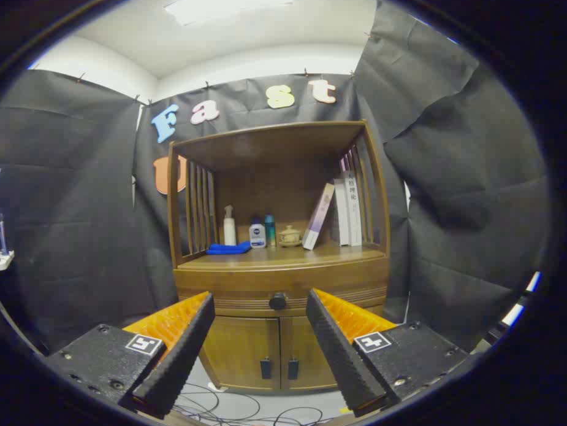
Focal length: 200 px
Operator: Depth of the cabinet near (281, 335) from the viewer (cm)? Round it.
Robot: 42
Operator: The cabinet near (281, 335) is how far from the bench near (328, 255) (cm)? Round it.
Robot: 28
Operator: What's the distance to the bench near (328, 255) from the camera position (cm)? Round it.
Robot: 50
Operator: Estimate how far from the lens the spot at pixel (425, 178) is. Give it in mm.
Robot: 800
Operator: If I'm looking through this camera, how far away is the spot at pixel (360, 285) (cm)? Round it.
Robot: 42
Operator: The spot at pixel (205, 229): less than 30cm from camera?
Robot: no
